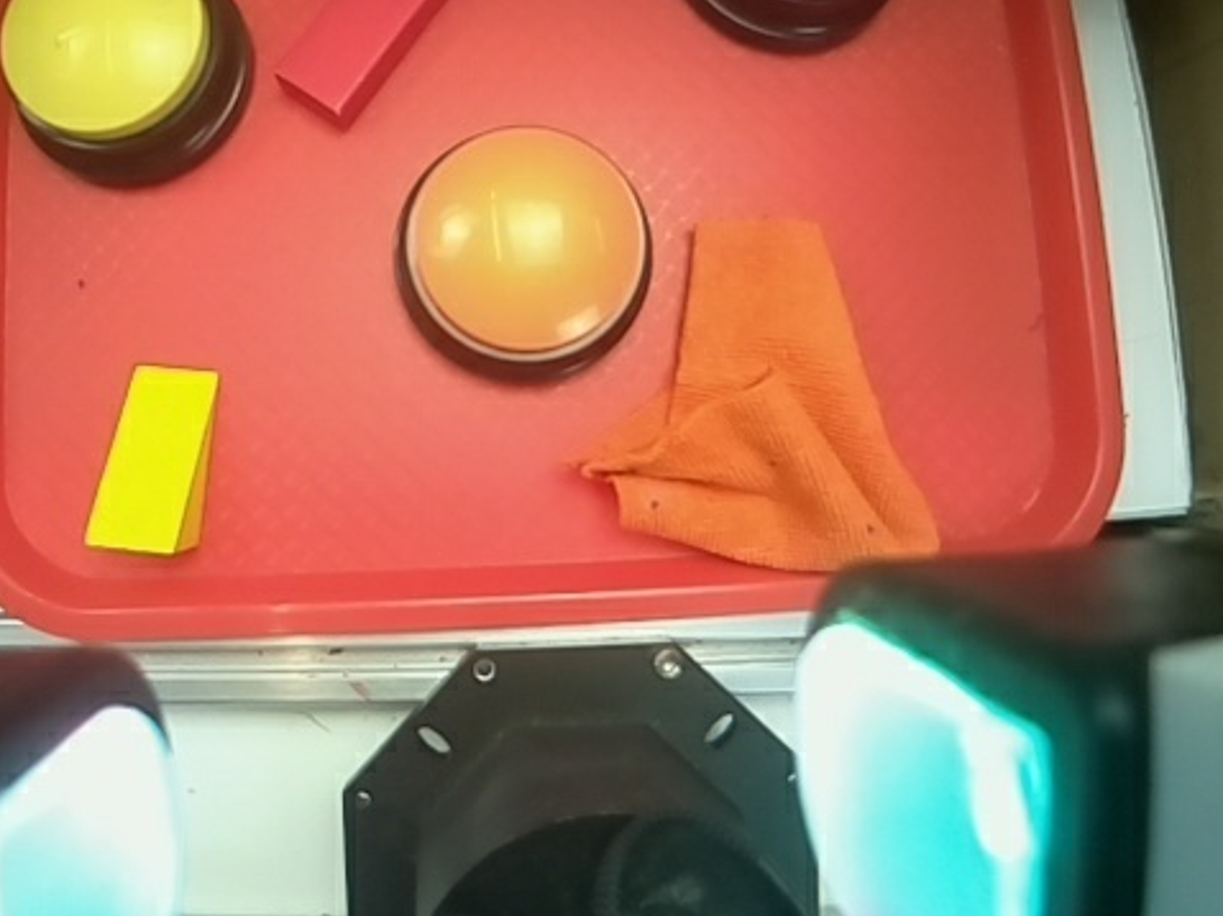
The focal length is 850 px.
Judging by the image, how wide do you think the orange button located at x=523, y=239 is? around 3.3 in
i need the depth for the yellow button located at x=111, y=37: around 10.7 in
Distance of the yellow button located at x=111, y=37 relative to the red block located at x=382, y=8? around 3.6 in
